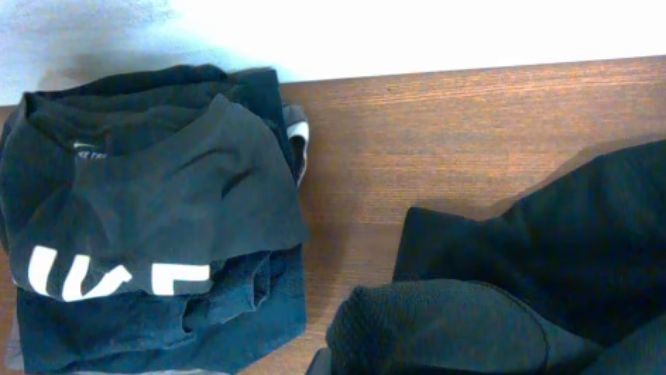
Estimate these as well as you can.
### Give me the range from the camera to pixel x=95, y=322. Tell me briefly.
Close to 374 millimeters.

### Please report the distance between the lens and pixel x=311, y=336. Answer in a sentence.
I'd estimate 403 millimeters.

### Quick one: depth of the black garment at x=604, y=279? Answer in a sentence.
It's 326 millimeters away.

### Is pixel x=359, y=185 farther from the camera than pixel x=632, y=196, or is it the other way around? Answer in a sentence.
That's pixel x=359, y=185.

